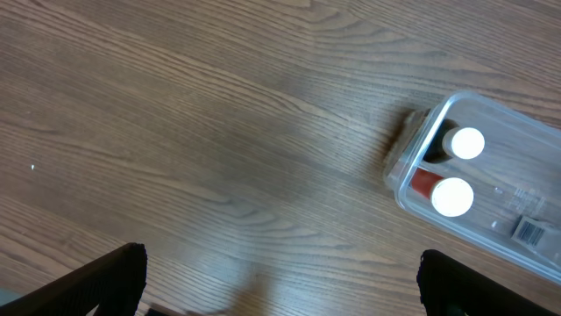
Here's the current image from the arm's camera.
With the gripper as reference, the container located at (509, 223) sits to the right.
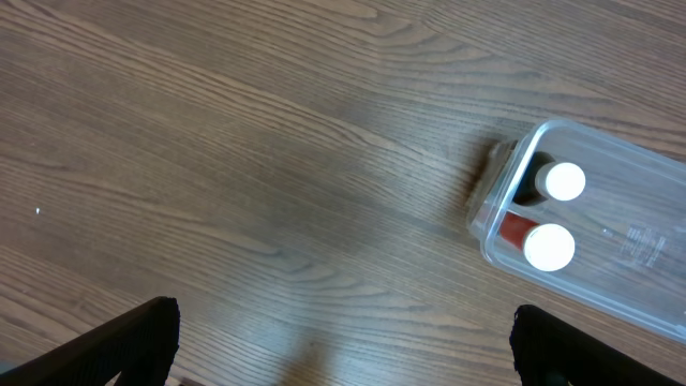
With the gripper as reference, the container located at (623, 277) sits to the right.
